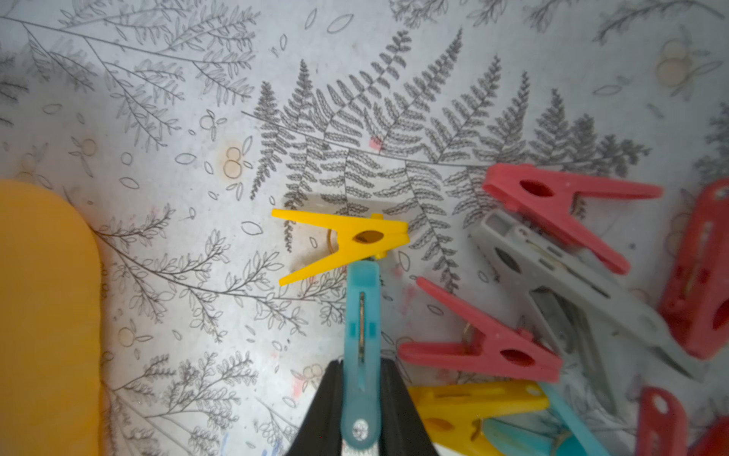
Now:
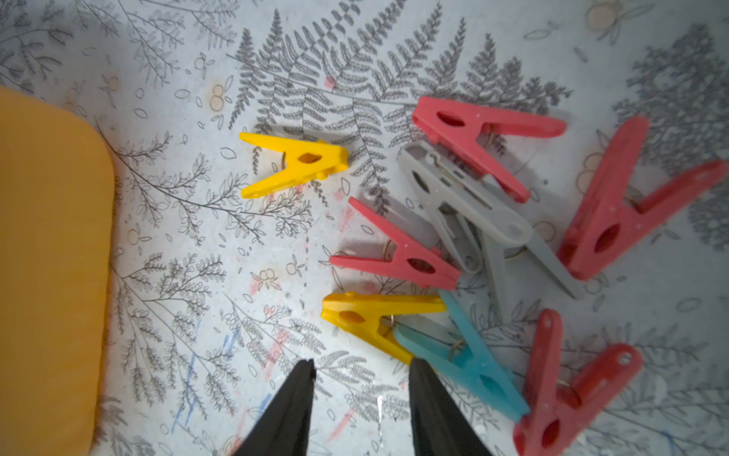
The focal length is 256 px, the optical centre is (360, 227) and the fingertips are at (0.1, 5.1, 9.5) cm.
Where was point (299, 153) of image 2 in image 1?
[353, 231]
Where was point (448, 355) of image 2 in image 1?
[549, 450]
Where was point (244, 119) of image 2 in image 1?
[270, 187]
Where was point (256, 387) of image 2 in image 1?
out of view
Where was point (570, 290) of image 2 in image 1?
[687, 371]
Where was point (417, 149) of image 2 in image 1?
[494, 220]
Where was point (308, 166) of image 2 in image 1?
[367, 247]
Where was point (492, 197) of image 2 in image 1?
[603, 280]
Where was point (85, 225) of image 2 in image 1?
[69, 329]
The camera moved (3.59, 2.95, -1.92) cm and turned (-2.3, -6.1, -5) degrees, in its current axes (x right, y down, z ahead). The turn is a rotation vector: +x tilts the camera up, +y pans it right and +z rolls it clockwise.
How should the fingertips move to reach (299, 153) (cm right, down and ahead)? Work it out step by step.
Same point in image 1: (353, 231)
Lens distortion: small
With the camera's turn undone = (353, 231) rotated by (2.3, 6.1, 5) degrees = (380, 221)
Shift in x = 380 - 299 = 81 px
Pixels from centre = 380 - 360 = 20 px
Depth = (focal length * move right - pixels from centre * move ahead) / shift = (256 * 3.59 - 20 * (-1.92)) / 81 = (919.04 - (-38.4)) / 81 = 957.44 / 81 = 11.8 cm
Right of the camera ~ -2.8 cm
Down from the camera ~ -3.2 cm
From the fingertips = (right, down, depth) - fingertips = (-2.8, -3.2, 11.8) - (0.1, 5.1, 9.5) = (-2.9, -8.3, 2.3) cm
Would closing now pinch that exact spot? no
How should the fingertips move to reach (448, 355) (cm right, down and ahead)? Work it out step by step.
Same point in image 1: (549, 450)
Lens distortion: small
With the camera's turn undone = (549, 450) rotated by (2.3, 6.1, 5) degrees = (565, 467)
Shift in x = 565 - 448 = 117 px
Pixels from centre = 565 - 360 = 205 px
Depth = (focal length * move right - pixels from centre * move ahead) / shift = (256 * 3.59 - 205 * (-1.92)) / 117 = (919.04 - (-393.6)) / 117 = 1312.64 / 117 = 11.2 cm
Right of the camera ~ 3.9 cm
Down from the camera ~ 5.2 cm
From the fingertips = (right, down, depth) - fingertips = (3.9, 5.2, 11.2) - (0.1, 5.1, 9.5) = (3.8, 0.1, 1.7) cm
Would closing now pinch that exact spot? maybe
